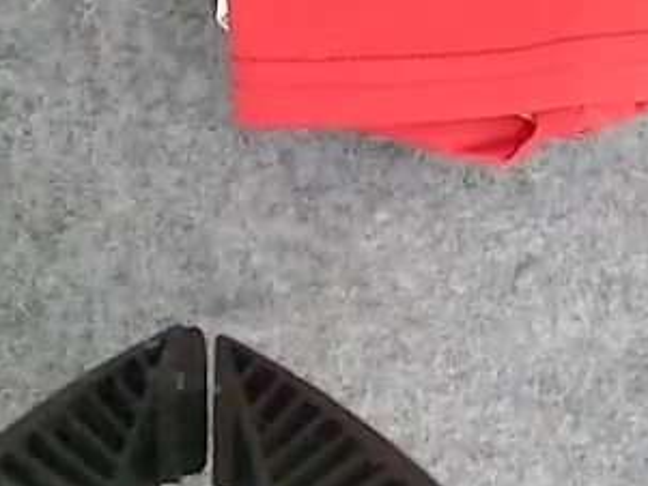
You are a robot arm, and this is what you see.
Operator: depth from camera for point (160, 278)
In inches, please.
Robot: 10.4in.
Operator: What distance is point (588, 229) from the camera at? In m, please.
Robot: 0.298m.
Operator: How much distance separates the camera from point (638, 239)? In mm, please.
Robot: 304mm.
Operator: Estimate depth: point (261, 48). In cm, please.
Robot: 22.4cm.
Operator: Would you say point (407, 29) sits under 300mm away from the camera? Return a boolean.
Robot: True
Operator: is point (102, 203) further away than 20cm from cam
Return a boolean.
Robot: True
